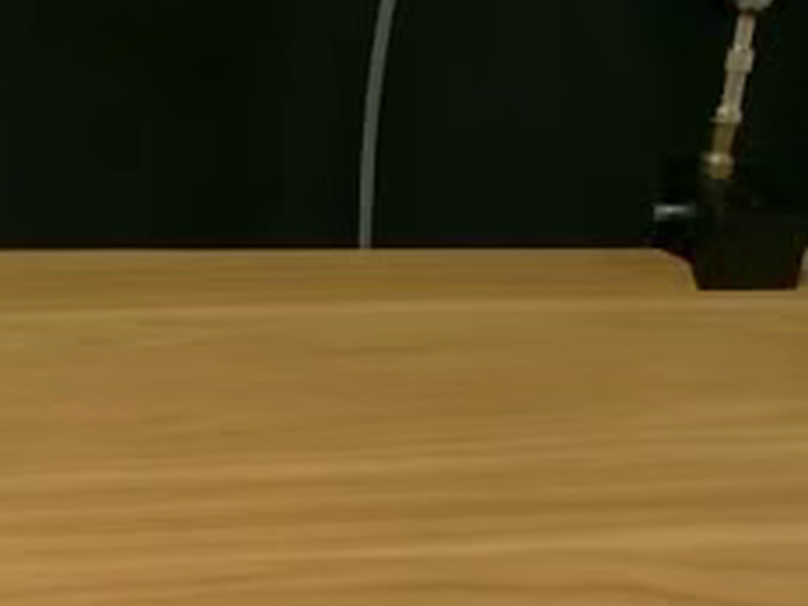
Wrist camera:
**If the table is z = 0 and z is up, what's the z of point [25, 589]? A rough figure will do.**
0cm

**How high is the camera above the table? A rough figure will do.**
22cm

